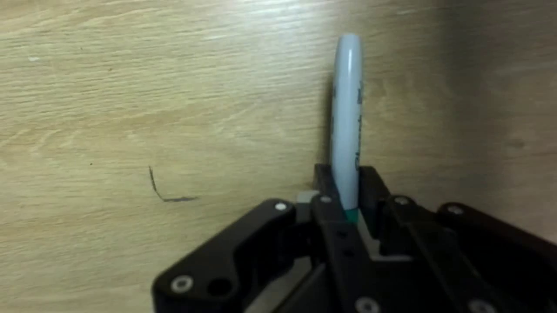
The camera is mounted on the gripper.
- the pale grey marker located at (348, 104) camera distance: 16 centimetres
- range the pale grey marker located at (348, 104) to the spot at (271, 157): 8 centimetres
- depth reading for the spot at (271, 157): 22 centimetres
- the spot at (187, 198) range from camera: 23 centimetres
- Euclidean the spot at (386, 149)–the spot at (371, 154): 1 centimetre
- the spot at (371, 154) range from camera: 22 centimetres
- point-to-point distance the spot at (303, 44)–the spot at (421, 75): 8 centimetres
- the spot at (187, 198) → the spot at (31, 205) length: 11 centimetres
